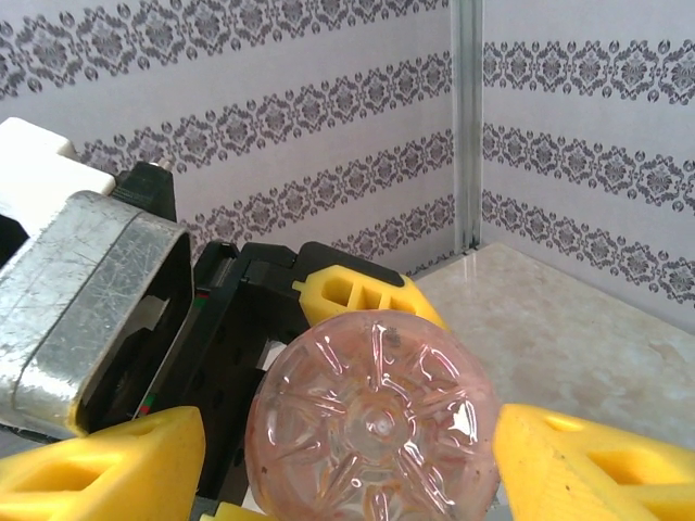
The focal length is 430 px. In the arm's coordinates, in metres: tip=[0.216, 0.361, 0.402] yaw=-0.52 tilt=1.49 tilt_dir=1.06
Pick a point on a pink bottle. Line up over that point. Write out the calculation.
Pink bottle: at (375, 426)
Going straight down, the gripper lands at: (362, 478)
Error right in the picture ≈ 0.004 m
Error up in the picture ≈ 0.011 m
Picture right, in the arm's axes = (cos(yaw), sin(yaw)) = (cos(-0.52), sin(-0.52)) = (0.868, -0.497)
Picture up, in the arm's axes = (-sin(yaw), cos(yaw)) = (0.497, 0.868)
Move = error right * picture right + error up * picture up = 0.004 * (0.868, -0.497) + 0.011 * (0.497, 0.868) = (0.009, 0.008) m
Target = tip + move = (0.216, 0.361) + (0.009, 0.008) = (0.225, 0.369) m
Length of the move = sqrt(0.009^2 + 0.008^2) = 0.012 m
Lined up to begin with (within 0.02 m)? 0.012 < 0.02, so yes
